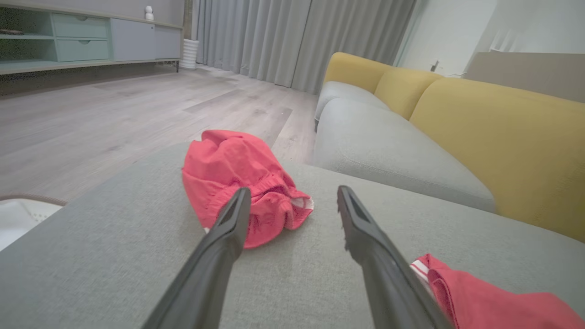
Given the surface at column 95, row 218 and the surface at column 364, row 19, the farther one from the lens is the surface at column 364, row 19.
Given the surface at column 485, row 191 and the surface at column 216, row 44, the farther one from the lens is the surface at column 216, row 44.
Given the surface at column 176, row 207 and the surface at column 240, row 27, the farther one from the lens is the surface at column 240, row 27.
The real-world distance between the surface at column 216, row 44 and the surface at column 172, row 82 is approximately 1.72 meters.
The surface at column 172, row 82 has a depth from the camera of 2.21 meters.
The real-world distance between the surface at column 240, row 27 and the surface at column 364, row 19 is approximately 1.82 meters.
